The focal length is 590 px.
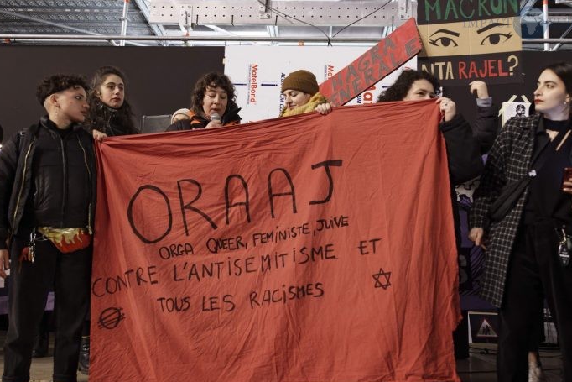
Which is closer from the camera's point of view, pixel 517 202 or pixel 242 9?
pixel 517 202

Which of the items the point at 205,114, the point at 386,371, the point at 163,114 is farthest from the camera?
the point at 163,114

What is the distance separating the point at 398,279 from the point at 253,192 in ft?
2.72

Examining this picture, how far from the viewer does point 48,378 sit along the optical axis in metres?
3.20

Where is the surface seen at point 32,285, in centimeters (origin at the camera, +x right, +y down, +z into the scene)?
(-121, 45, 283)

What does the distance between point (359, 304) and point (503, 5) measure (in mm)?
2158

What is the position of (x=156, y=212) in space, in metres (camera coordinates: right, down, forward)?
(-0.66, 0.11, 3.04)

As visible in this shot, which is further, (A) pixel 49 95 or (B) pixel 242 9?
(B) pixel 242 9

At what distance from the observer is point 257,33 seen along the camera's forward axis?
28.1ft

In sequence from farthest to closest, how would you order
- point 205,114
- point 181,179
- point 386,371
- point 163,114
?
point 163,114, point 205,114, point 181,179, point 386,371

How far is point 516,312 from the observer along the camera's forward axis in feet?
8.54

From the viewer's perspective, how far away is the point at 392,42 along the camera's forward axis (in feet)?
11.5

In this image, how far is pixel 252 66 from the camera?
5386 millimetres

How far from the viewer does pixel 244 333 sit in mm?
2783

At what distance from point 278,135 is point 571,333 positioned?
162 centimetres

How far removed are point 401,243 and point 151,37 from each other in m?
3.58

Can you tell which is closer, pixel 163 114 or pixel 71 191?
pixel 71 191

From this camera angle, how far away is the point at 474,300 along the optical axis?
12.6 feet

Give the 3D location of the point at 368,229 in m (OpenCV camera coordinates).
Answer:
(0.38, 0.18, 2.73)

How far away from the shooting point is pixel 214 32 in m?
8.59

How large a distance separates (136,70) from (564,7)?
5.82 m

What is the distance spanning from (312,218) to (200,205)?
1.93 ft

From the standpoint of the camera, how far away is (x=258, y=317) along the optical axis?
2.78m
